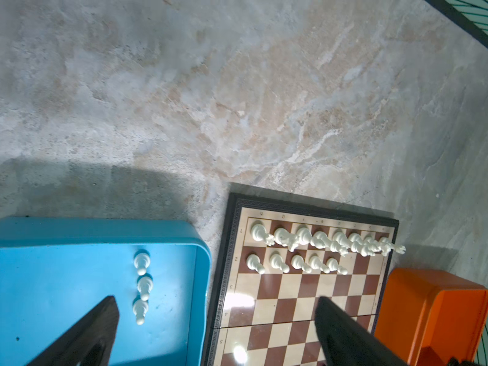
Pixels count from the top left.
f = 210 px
Along the tool's pointing axis, how far past the tip is the blue tray seen at x=17, y=280, in mm? Tell me briefly.
Answer: Around 69 mm forward.
How far is the orange tray seen at x=422, y=294 from where the picture was taken, in mm? Tell me briefly.
Answer: 309 mm.
Give the two-axis move, ignoring depth, that centers the gripper on the board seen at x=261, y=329. In mm, please. Tell me briefly.
Answer: I'd say 59 mm right and 177 mm down.
